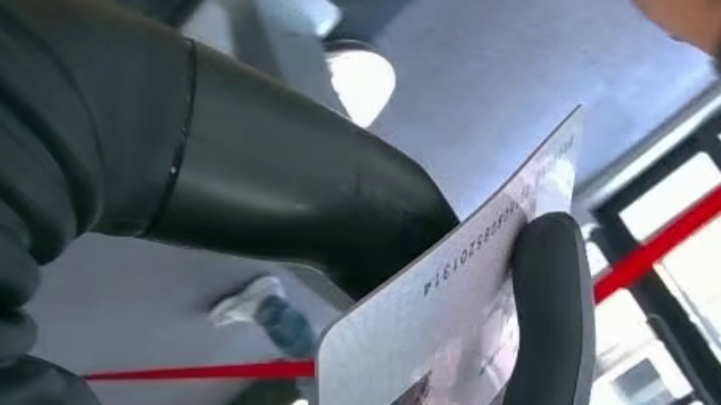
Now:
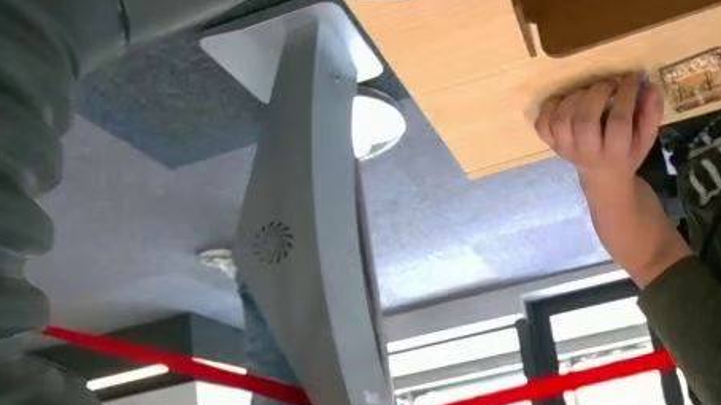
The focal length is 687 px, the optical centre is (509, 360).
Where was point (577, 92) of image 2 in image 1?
out of view
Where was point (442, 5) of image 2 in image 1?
out of view
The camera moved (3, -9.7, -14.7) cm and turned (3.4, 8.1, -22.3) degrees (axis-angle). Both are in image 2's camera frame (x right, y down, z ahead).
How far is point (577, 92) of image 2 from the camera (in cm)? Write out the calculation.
In image 1: out of view, so can't triangulate
Depth ≈ 58.9 cm
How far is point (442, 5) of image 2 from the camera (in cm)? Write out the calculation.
In image 1: out of view, so can't triangulate
Depth ≈ 47.2 cm
